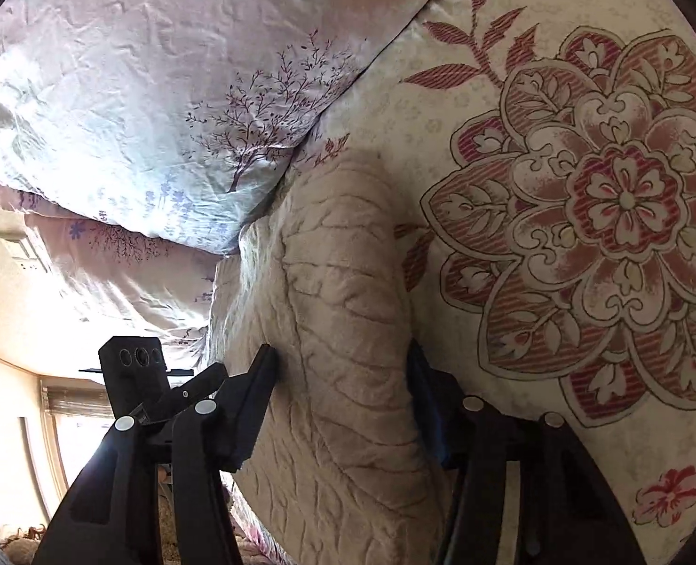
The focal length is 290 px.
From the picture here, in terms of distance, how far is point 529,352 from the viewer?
76 mm

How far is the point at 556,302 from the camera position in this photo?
7.1cm

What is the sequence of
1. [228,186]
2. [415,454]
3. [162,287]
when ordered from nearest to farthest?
[415,454], [228,186], [162,287]

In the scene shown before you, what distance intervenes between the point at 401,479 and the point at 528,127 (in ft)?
0.39

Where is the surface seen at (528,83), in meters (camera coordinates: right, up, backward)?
(0.066, 0.071, -0.071)

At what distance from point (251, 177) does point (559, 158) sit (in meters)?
0.20

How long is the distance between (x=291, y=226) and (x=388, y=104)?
0.08m

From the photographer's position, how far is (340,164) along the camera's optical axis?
104 mm

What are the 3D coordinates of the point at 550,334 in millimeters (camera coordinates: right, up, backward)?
(62, -16, -72)

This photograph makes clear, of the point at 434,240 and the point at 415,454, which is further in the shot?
the point at 434,240

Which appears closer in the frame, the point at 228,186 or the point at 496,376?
the point at 496,376

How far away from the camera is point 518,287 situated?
82mm

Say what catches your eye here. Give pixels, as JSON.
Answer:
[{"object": "flowered bedspread", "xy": [597, 207]}]

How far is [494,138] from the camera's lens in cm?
8.6

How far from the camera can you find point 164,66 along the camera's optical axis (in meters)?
0.08

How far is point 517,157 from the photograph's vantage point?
0.262ft

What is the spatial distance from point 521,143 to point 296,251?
9.2 centimetres

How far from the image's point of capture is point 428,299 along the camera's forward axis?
0.11 metres
